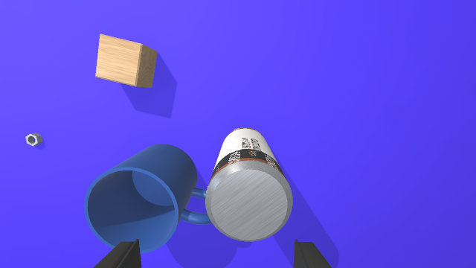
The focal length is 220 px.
Input: How far does the point at <452, 234> sit to either side of the jaws?
Output: Right by 11.0 inches.
Input: is the nut left of the jaws
Reply YES or NO.
Output: YES.
Input: How big a vertical shift, in the end effector's frame, aims the gripper at the cube?
Output: Up by 3.6 inches.
Input: am I lined up on the mug to within 2 inches
Reply YES or NO.
Output: NO.
Input: Give the lateral move that would center the gripper on the can.
Output: Right by 0.6 inches.
Input: would 0.8 inches of forward travel leave the gripper short of the can
Reply YES or NO.
Output: YES.
Input: You're trying to reach the cube. Move left or right?
Output: Left.
